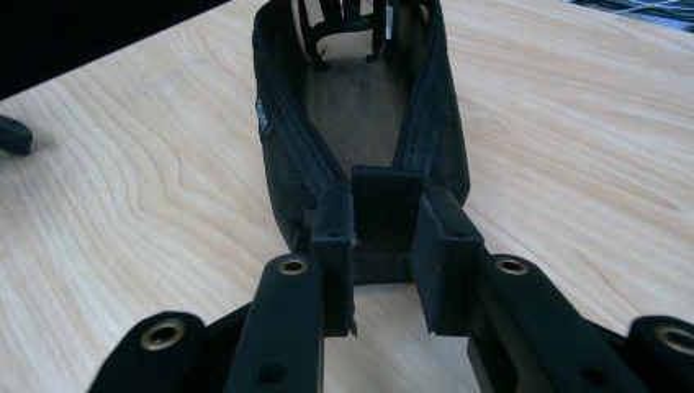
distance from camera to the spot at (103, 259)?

Approx. 184 millimetres.

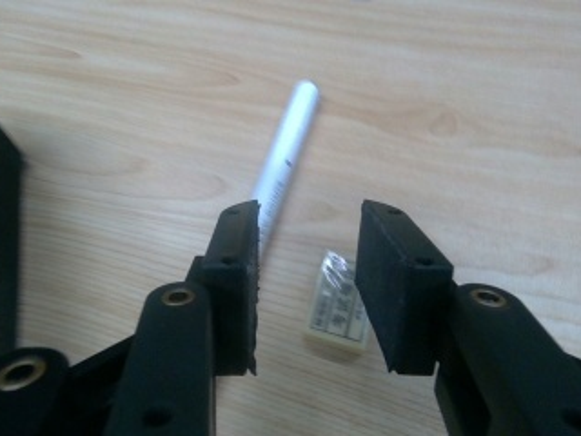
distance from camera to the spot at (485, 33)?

Approx. 212 millimetres.

